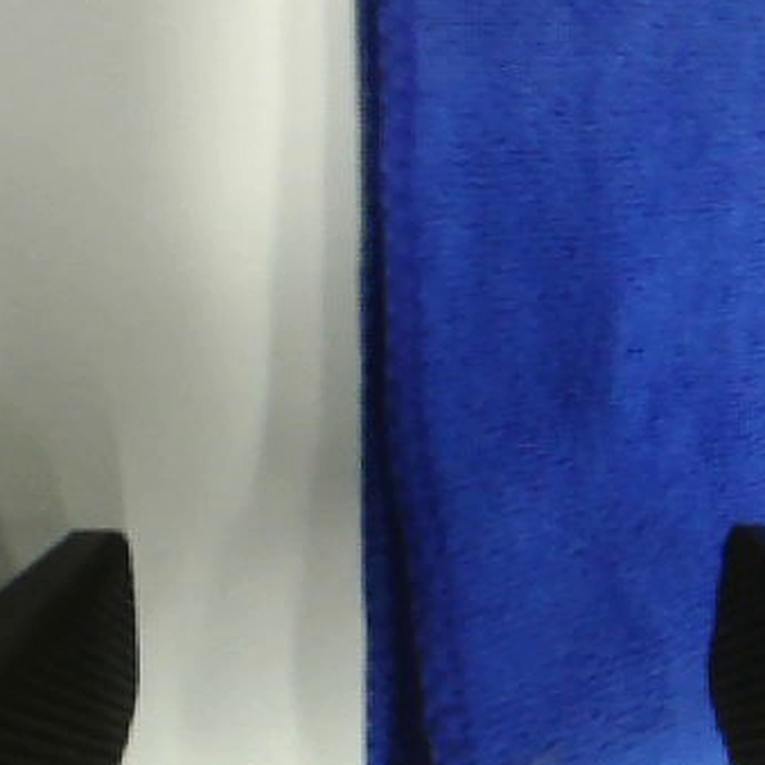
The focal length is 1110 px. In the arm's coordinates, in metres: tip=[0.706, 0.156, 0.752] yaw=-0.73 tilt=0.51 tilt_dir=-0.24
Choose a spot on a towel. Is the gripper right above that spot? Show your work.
Towel: at (757, 122)
Going straight down, the gripper lands at: (327, 534)
Gap right in the image ≈ 0.066 m
Gap up in the image ≈ 0.055 m
Image right, in the arm's axes = (cos(yaw), sin(yaw)) = (cos(-0.73), sin(-0.73)) = (0.745, -0.667)
Image up, in the arm's axes = (-sin(yaw), cos(yaw)) = (0.667, 0.745)
Move = gap right × image right + gap up × image up = 0.066 × (0.745, -0.667) + 0.055 × (0.667, 0.745) = (0.086, -0.003) m
New position = tip + move = (0.706, 0.156) + (0.086, -0.003) = (0.792, 0.153) m
Length of the move = √(0.086² + (-0.003)²) = 0.086 m
Lined up (within 0.02 m)? 0.086 ≥ 0.02, so no
